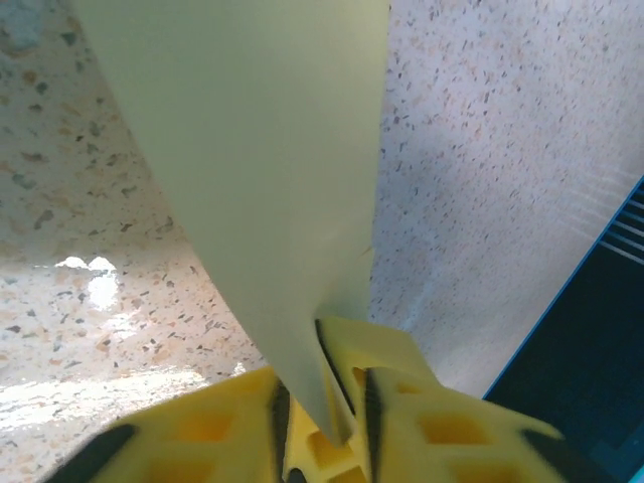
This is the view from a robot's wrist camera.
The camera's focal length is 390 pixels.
* **the spot at pixel (454, 167) distance from lens:** 18.6 cm
* **the spot at pixel (12, 235) z distance from camera:** 8.1 cm
* **camera proximity the spot at pixel (128, 422) vs the spot at pixel (231, 337):** the spot at pixel (128, 422)
* **farther from lens, the spot at pixel (443, 126) or the spot at pixel (182, 322):** the spot at pixel (443, 126)
* **Euclidean the spot at pixel (240, 349)–the spot at pixel (443, 126):** 12.2 cm
* **the spot at pixel (128, 422) → the spot at pixel (231, 337) length:** 8.0 cm
* **the spot at pixel (182, 322) ↔ the spot at pixel (12, 235) distance:** 5.5 cm
* **the spot at pixel (240, 349) distance from viewpoint:** 15.1 cm
